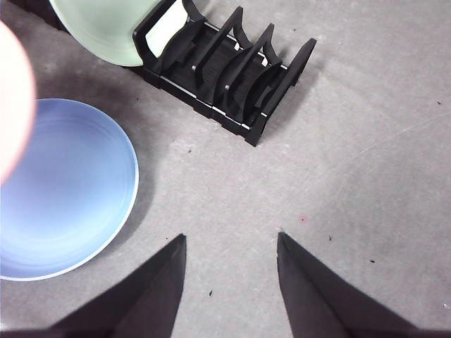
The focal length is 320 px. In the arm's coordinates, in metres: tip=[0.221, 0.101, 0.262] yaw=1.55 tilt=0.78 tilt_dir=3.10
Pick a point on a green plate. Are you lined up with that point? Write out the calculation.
Green plate: at (106, 29)
Spot straight below the gripper: (223, 282)
Error right in the picture ≈ -0.139 m
Error up in the picture ≈ 0.262 m
Picture right, in the arm's axes = (cos(yaw), sin(yaw)) = (cos(1.55), sin(1.55)) = (0.021, 1.000)
Picture up, in the arm's axes = (-sin(yaw), cos(yaw)) = (-1.000, 0.021)
Move = error right × picture right + error up × picture up = -0.139 × (0.021, 1.000) + 0.262 × (-1.000, 0.021) = (-0.265, -0.133) m
Target = tip + move = (0.221, 0.101) + (-0.265, -0.133) = (-0.044, -0.032) m
Distance to move = √((-0.265)² + (-0.133)²) = 0.297 m
Lined up (within 0.02 m)? 0.297 ≥ 0.02, so no
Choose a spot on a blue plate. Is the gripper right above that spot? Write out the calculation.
Blue plate: at (60, 191)
Spot straight below the gripper: (223, 282)
Error right in the picture ≈ -0.187 m
Error up in the picture ≈ 0.093 m
Picture right, in the arm's axes = (cos(yaw), sin(yaw)) = (cos(1.55), sin(1.55)) = (0.021, 1.000)
Picture up, in the arm's axes = (-sin(yaw), cos(yaw)) = (-1.000, 0.021)
Move = error right × picture right + error up × picture up = -0.187 × (0.021, 1.000) + 0.093 × (-1.000, 0.021) = (-0.097, -0.185) m
Target = tip + move = (0.221, 0.101) + (-0.097, -0.185) = (0.124, -0.084) m
Distance to move = √((-0.097)² + (-0.185)²) = 0.209 m
Lined up (within 0.02 m)? 0.209 ≥ 0.02, so no
